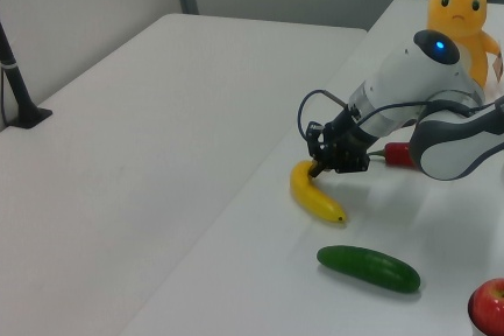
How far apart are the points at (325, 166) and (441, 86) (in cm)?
28.0
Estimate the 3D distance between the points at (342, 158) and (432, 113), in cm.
22.5
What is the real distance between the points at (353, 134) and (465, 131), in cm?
21.5
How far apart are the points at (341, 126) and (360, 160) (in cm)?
9.6
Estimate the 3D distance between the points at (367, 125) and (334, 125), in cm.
7.5
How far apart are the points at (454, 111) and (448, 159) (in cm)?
7.3
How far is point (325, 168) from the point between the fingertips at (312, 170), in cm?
3.2
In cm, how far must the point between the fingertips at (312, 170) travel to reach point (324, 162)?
3.7
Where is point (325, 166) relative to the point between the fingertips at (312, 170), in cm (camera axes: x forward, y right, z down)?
-3.4, 2.4, -0.7
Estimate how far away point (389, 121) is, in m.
1.078
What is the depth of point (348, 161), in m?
1.229
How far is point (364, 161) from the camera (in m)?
1.204
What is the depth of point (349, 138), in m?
1.127
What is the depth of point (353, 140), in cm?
112.8
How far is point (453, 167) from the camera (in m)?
0.997
